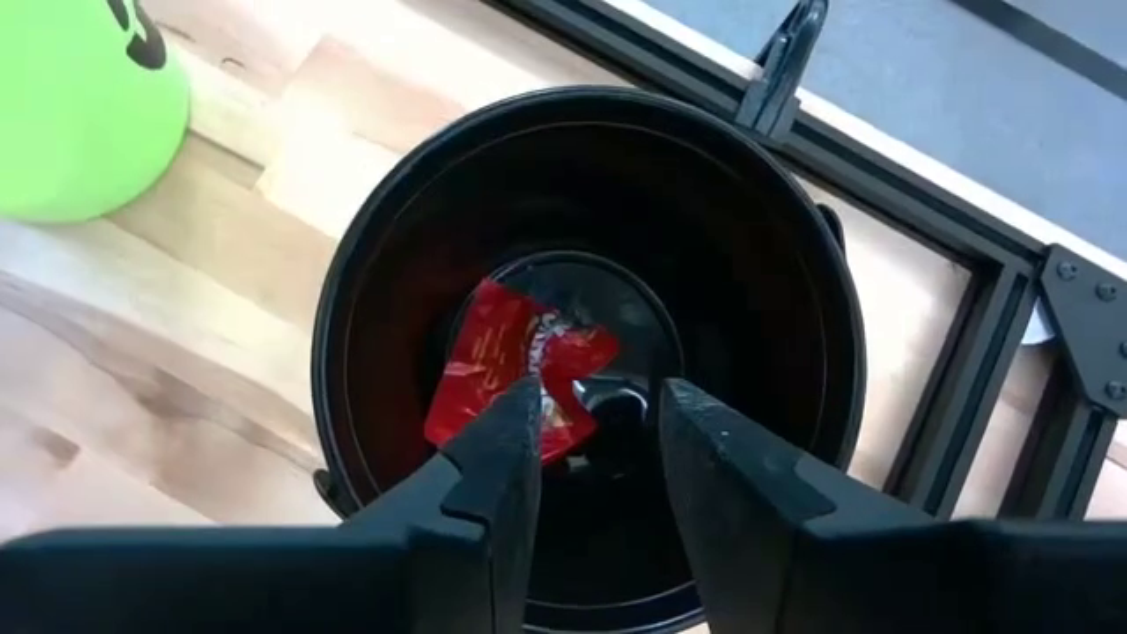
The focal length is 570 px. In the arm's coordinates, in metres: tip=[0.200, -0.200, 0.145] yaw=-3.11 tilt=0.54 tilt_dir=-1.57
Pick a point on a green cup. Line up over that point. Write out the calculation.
Green cup: pixel (92, 76)
Where the gripper would land: (580, 414)
Error right in the image: about -0.174 m
Error up in the image: about 0.117 m
Image right, in the arm's axes = (cos(yaw), sin(yaw)) = (cos(-3.11), sin(-3.11)) = (-1.000, -0.032)
Image up, in the arm's axes = (-sin(yaw), cos(yaw)) = (0.032, -1.000)
Move = error right * image right + error up * image up = -0.174 * (-1.000, -0.032) + 0.117 * (0.032, -1.000) = (0.178, -0.111) m
Target = tip + move = (0.200, -0.200) + (0.178, -0.111) = (0.378, -0.311) m
Length of the move = sqrt(0.178^2 + (-0.111)^2) = 0.210 m
Already lined up (within 0.02 m)? 0.210 >= 0.02, so no
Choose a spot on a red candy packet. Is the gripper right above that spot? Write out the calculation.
Red candy packet: pixel (518, 340)
Where the gripper would land: (580, 414)
Error right in the image: about -0.026 m
Error up in the image: about 0.031 m
Image right, in the arm's axes = (cos(yaw), sin(yaw)) = (cos(-3.11), sin(-3.11)) = (-1.000, -0.032)
Image up, in the arm's axes = (-sin(yaw), cos(yaw)) = (0.032, -1.000)
Move = error right * image right + error up * image up = -0.026 * (-1.000, -0.032) + 0.031 * (0.032, -1.000) = (0.027, -0.030) m
Target = tip + move = (0.200, -0.200) + (0.027, -0.030) = (0.227, -0.230) m
Length of the move = sqrt(0.027^2 + (-0.030)^2) = 0.040 m
Lined up (within 0.02 m)? 0.040 >= 0.02, so no
